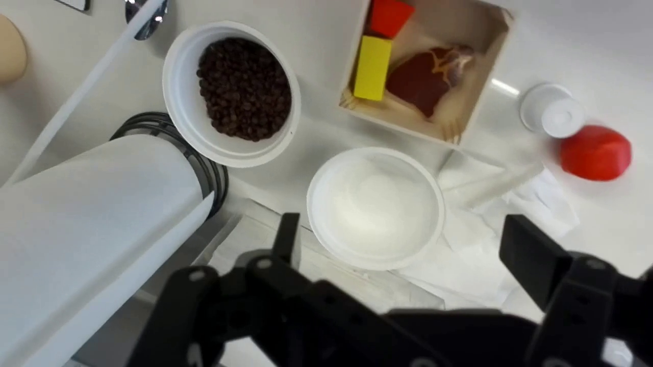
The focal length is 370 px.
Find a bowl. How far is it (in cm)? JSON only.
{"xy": [239, 153], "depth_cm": 43.2}
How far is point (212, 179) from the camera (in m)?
0.471
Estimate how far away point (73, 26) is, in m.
0.453
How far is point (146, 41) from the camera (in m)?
0.444
